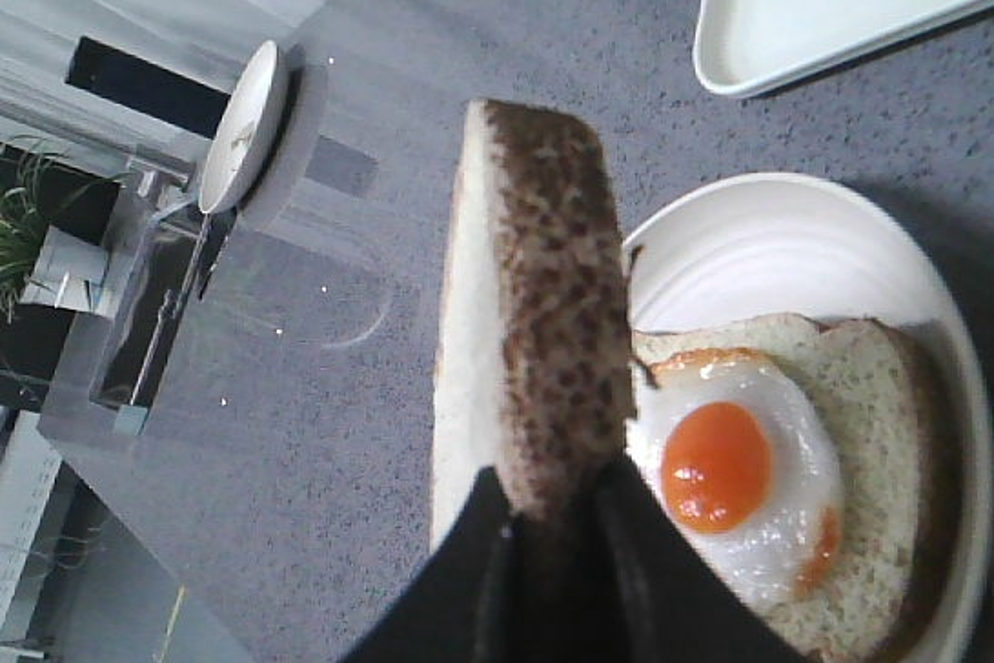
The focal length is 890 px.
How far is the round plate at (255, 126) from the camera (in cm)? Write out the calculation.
Real size ≈ 19.5 cm
Opposite edges: (217, 211), (276, 48)
Size in pixels = √((276 − 217)² + (211 − 48)²) = 173 px
Distance from the camera = focal length × real size ÷ size in pixels = 890 × 19.5 ÷ 173 = 100.3 cm
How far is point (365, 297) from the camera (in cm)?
58.1
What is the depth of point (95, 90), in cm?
121.7
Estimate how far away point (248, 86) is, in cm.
109.3
